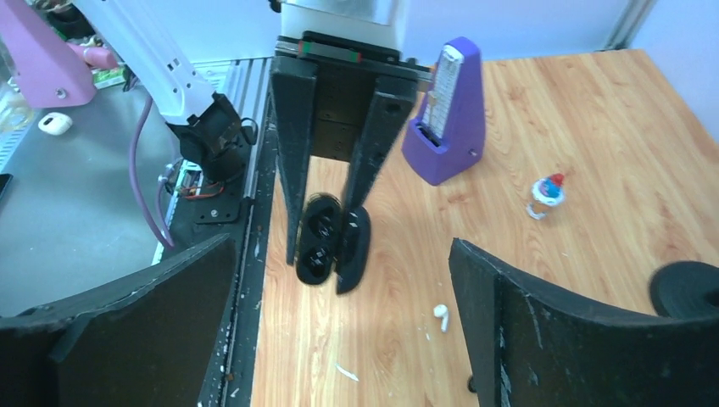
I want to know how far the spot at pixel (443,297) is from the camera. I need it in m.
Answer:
0.467 metres from the camera.
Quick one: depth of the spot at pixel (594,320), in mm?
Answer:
It's roughly 63 millimetres from the lens.
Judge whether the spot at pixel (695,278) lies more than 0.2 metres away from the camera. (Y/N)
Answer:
Y.
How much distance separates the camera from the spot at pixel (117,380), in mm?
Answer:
Its depth is about 77 millimetres.
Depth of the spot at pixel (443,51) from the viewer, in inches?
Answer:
The depth is 17.5 inches.
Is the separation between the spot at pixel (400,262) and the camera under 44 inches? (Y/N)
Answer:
Y.
